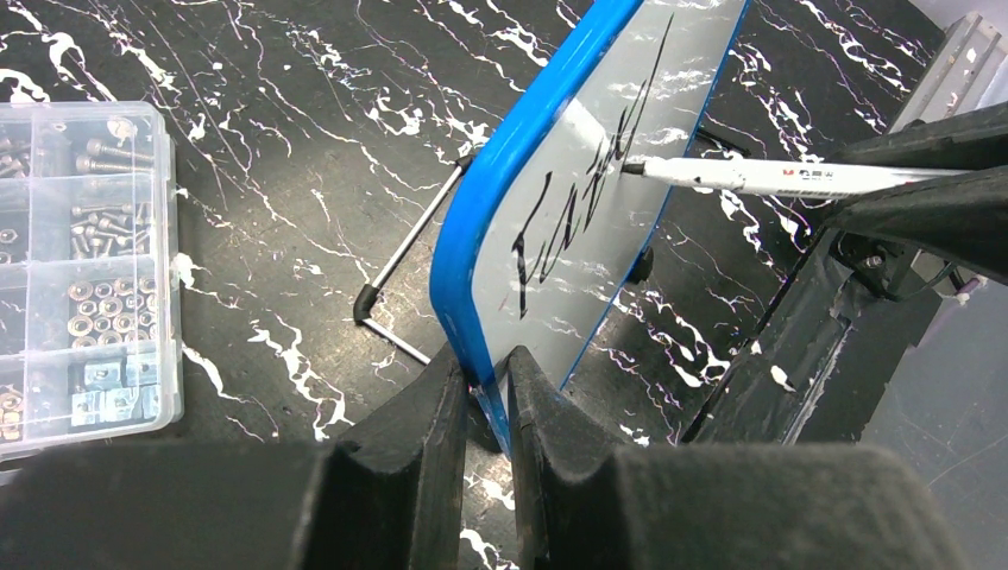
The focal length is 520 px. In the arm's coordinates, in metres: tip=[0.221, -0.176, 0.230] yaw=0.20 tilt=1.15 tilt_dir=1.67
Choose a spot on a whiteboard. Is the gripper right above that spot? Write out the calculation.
Whiteboard: at (550, 220)
Going straight down, the gripper lands at: (486, 351)
Error right in the picture ≈ 0.004 m
Error up in the picture ≈ 0.023 m
Picture right, in the arm's axes = (cos(yaw), sin(yaw)) = (cos(0.20), sin(0.20)) = (0.980, 0.199)
Picture up, in the arm's axes = (-sin(yaw), cos(yaw)) = (-0.199, 0.980)
Move = error right × picture right + error up × picture up = 0.004 × (0.980, 0.199) + 0.023 × (-0.199, 0.980) = (-0.001, 0.023) m
Target = tip + move = (0.221, -0.176) + (-0.001, 0.023) = (0.220, -0.153) m
Distance to move = √((-0.001)² + 0.023²) = 0.023 m
Lined up (within 0.02 m)? 0.023 ≥ 0.02, so no
